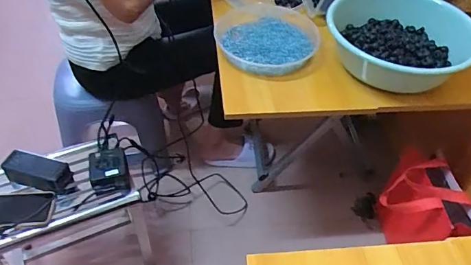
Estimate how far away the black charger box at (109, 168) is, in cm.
88.8
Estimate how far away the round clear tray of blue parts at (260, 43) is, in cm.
94.4
